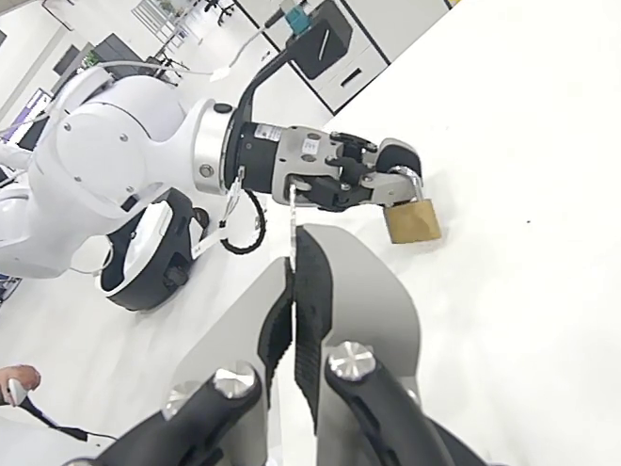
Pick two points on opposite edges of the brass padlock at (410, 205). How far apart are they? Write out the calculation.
Physical size ~ 3.7 cm
Edges: (383, 212), (429, 201)
Apparent size = sqrt((429 - 383)**2 + (212 - 201)**2) = 47 px
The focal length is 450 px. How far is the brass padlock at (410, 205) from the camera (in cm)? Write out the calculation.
Depth = focal length * physical size / apparent size = 450 * 3.7 / 47 = 35.4 cm
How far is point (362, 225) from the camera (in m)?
0.457
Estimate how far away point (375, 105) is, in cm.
58.2
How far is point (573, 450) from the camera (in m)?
0.214
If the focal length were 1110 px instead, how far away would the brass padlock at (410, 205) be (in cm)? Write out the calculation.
Depth = focal length * physical size / apparent size = 1110 * 3.7 / 47 = 87.4 cm
